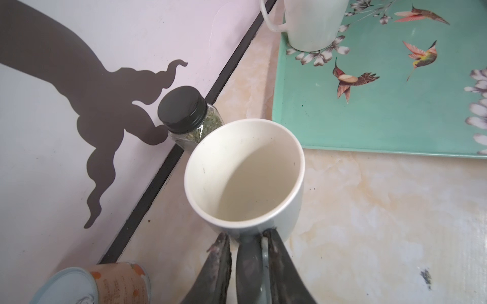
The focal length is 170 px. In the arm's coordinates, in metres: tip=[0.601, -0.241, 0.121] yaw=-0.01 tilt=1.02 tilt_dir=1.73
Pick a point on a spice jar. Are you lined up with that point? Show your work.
Spice jar: at (190, 117)
Where the gripper would land if lowered vertically: (244, 242)
Error right in the picture ≈ -0.047 m
Error up in the picture ≈ 0.089 m
Picture right, in the arm's axes = (cos(yaw), sin(yaw)) = (cos(-0.01), sin(-0.01)) = (1.000, -0.010)
Picture up, in the arm's axes = (-sin(yaw), cos(yaw)) = (0.010, 1.000)
Move = error right · picture right + error up · picture up = -0.047 · (1.000, -0.010) + 0.089 · (0.010, 1.000) = (-0.046, 0.089) m
New position = tip + move = (0.601, -0.241) + (-0.046, 0.089) = (0.555, -0.152) m
Distance to move = √((-0.046)² + 0.089²) = 0.100 m
Lined up (within 0.02 m)? 0.100 ≥ 0.02, so no
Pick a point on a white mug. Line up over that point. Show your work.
White mug: at (227, 163)
Where the gripper would land if lowered vertically: (244, 242)
Error right in the picture ≈ -0.022 m
Error up in the picture ≈ 0.058 m
Picture right, in the arm's axes = (cos(yaw), sin(yaw)) = (cos(-0.01), sin(-0.01)) = (1.000, -0.010)
Picture up, in the arm's axes = (-sin(yaw), cos(yaw)) = (0.010, 1.000)
Move = error right · picture right + error up · picture up = -0.022 · (1.000, -0.010) + 0.058 · (0.010, 1.000) = (-0.021, 0.058) m
New position = tip + move = (0.601, -0.241) + (-0.021, 0.058) = (0.580, -0.183) m
Distance to move = √((-0.021)² + 0.058²) = 0.062 m
Lined up before the move (within 0.02 m)? 0.062 ≥ 0.02, so no
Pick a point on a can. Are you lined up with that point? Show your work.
Can: at (114, 283)
Where the gripper would land if lowered vertically: (244, 242)
Error right in the picture ≈ -0.141 m
Error up in the picture ≈ -0.026 m
Picture right, in the arm's axes = (cos(yaw), sin(yaw)) = (cos(-0.01), sin(-0.01)) = (1.000, -0.010)
Picture up, in the arm's axes = (-sin(yaw), cos(yaw)) = (0.010, 1.000)
Move = error right · picture right + error up · picture up = -0.141 · (1.000, -0.010) + (-0.026) · (0.010, 1.000) = (-0.141, -0.025) m
New position = tip + move = (0.601, -0.241) + (-0.141, -0.025) = (0.460, -0.266) m
Distance to move = √((-0.141)² + (-0.025)²) = 0.143 m
Lined up (within 0.02 m)? 0.143 ≥ 0.02, so no
